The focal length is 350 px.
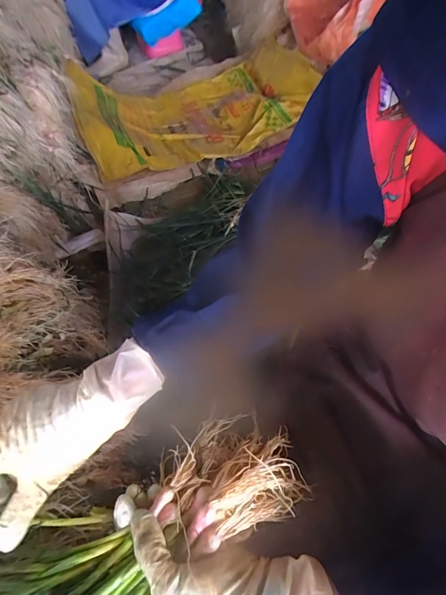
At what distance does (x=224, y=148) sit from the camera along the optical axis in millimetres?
1236

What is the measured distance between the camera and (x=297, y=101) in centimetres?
126.0

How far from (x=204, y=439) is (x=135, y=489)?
0.073 m

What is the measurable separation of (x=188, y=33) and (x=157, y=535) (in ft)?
8.018

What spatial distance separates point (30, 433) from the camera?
0.904 feet

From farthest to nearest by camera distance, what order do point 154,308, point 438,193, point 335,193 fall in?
point 154,308 > point 335,193 > point 438,193

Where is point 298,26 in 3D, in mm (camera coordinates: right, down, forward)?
(291, -1047, 1347)

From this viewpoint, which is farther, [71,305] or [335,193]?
[71,305]

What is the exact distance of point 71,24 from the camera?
1190mm

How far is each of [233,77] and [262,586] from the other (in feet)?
5.679

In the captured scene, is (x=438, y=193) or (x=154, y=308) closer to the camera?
(x=438, y=193)

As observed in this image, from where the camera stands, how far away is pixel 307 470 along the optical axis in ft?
1.130

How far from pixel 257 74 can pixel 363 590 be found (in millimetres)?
1618

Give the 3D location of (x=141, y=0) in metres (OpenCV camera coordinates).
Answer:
(-0.348, -1.271, 1.493)

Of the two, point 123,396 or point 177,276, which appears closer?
point 123,396

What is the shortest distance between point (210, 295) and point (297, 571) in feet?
0.755

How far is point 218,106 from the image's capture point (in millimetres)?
1387

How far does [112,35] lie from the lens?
1.533 metres

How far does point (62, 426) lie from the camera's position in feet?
0.924

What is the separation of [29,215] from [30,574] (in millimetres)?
658

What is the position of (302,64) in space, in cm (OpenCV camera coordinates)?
(29.2, -85.3, 127.7)

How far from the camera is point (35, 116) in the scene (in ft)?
2.716

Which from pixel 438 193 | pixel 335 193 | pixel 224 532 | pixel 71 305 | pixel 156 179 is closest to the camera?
pixel 438 193
